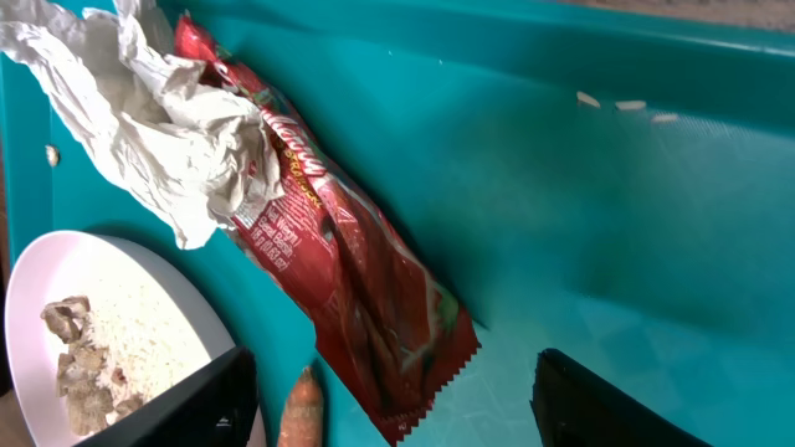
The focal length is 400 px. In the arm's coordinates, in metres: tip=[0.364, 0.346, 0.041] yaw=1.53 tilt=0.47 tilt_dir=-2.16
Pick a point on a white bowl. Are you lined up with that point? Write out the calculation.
White bowl: at (59, 255)
Where the gripper would land: (430, 324)
Offset right in the picture: about -0.205 m
Offset up in the picture: about -0.004 m
Picture right, in the arm's axes = (cos(yaw), sin(yaw)) = (cos(1.53), sin(1.53)) = (0.041, 0.999)
Picture up, in the arm's axes = (-sin(yaw), cos(yaw)) = (-0.999, 0.041)
Move = offset right * picture right + offset up * picture up = -0.205 * (0.041, 0.999) + (-0.004) * (-0.999, 0.041) = (-0.004, -0.205) m
New position = tip + move = (0.364, 0.346) + (-0.004, -0.205) = (0.360, 0.141) m
Distance to move = sqrt((-0.004)^2 + (-0.205)^2) = 0.205 m
Lined up (within 0.02 m)? 0.205 >= 0.02, so no
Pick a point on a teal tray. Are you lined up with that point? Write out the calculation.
Teal tray: at (598, 219)
Where the gripper would land: (430, 324)
Offset right in the picture: about 0.043 m
Offset up in the picture: about 0.032 m
Picture right, in the arm's axes = (cos(yaw), sin(yaw)) = (cos(1.53), sin(1.53)) = (0.041, 0.999)
Picture up, in the arm's axes = (-sin(yaw), cos(yaw)) = (-0.999, 0.041)
Move = offset right * picture right + offset up * picture up = 0.043 * (0.041, 0.999) + 0.032 * (-0.999, 0.041) = (-0.030, 0.044) m
New position = tip + move = (0.364, 0.346) + (-0.030, 0.044) = (0.334, 0.390) m
Distance to move = sqrt((-0.030)^2 + 0.044^2) = 0.053 m
Lined up (within 0.02 m)? 0.053 >= 0.02, so no
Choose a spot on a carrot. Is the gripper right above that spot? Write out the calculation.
Carrot: at (302, 416)
Where the gripper would land: (430, 324)
Offset right in the picture: about -0.052 m
Offset up in the picture: about -0.051 m
Picture right, in the arm's axes = (cos(yaw), sin(yaw)) = (cos(1.53), sin(1.53)) = (0.041, 0.999)
Picture up, in the arm's axes = (-sin(yaw), cos(yaw)) = (-0.999, 0.041)
Move = offset right * picture right + offset up * picture up = -0.052 * (0.041, 0.999) + (-0.051) * (-0.999, 0.041) = (0.049, -0.054) m
New position = tip + move = (0.364, 0.346) + (0.049, -0.054) = (0.413, 0.292) m
Distance to move = sqrt(0.049^2 + (-0.054)^2) = 0.073 m
Lined up (within 0.02 m)? 0.073 >= 0.02, so no
